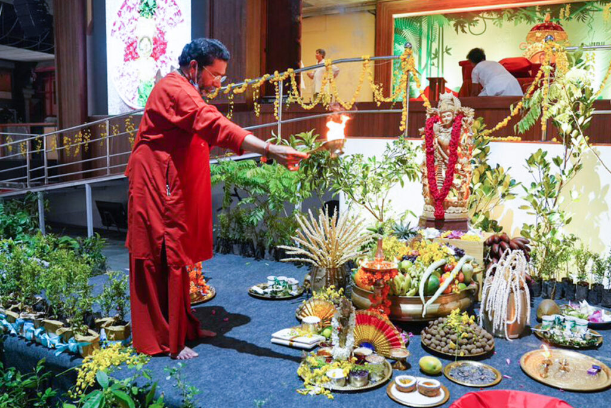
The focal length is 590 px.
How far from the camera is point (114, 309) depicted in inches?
168

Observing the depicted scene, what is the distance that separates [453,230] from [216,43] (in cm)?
267

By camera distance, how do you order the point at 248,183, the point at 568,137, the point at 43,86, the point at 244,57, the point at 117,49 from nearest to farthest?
the point at 568,137 → the point at 248,183 → the point at 244,57 → the point at 117,49 → the point at 43,86

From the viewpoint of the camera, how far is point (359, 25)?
470 inches

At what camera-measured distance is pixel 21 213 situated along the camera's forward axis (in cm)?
777

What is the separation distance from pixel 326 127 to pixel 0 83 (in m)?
11.7

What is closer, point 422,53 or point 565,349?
point 565,349

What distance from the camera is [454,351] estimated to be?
136 inches

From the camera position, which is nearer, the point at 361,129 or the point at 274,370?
the point at 274,370

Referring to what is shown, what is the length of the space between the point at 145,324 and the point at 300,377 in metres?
0.93

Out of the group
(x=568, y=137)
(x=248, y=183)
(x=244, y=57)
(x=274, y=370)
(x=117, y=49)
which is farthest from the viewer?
(x=117, y=49)

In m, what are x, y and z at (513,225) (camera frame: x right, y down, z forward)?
(1.91, 0.20, 5.40)

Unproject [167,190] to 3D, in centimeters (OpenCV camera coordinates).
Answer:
(-76, -8, 324)

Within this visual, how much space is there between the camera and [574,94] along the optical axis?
4855 millimetres

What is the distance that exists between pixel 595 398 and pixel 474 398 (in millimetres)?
747

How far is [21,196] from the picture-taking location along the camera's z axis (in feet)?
31.8

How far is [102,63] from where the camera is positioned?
10.6 m

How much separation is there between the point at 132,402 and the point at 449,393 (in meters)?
1.59

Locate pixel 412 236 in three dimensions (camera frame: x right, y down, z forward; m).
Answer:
(0.91, 0.27, 5.02)

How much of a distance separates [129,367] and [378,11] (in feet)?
32.5

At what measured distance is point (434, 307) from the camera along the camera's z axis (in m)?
3.83

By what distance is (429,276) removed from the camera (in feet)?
12.9

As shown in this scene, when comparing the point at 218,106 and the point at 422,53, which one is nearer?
the point at 218,106
